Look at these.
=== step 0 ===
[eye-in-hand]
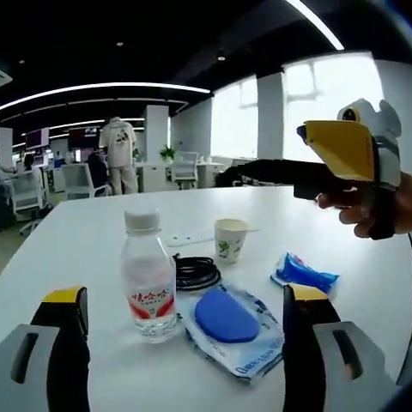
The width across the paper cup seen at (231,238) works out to 5.9 cm.
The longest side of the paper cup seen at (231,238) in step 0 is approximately 9.6 cm.
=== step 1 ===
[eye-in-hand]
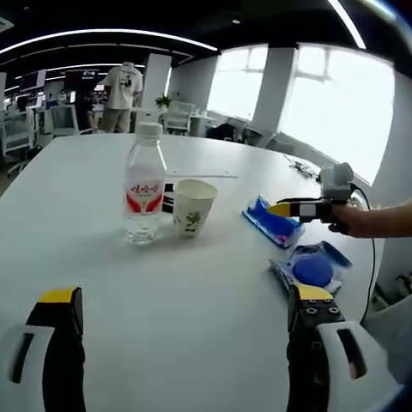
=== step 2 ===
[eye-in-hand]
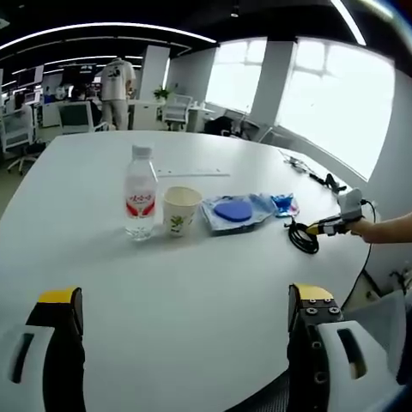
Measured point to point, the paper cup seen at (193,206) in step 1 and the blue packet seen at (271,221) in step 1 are 20.5 cm apart.
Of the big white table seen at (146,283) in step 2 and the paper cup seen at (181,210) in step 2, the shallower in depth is the big white table.
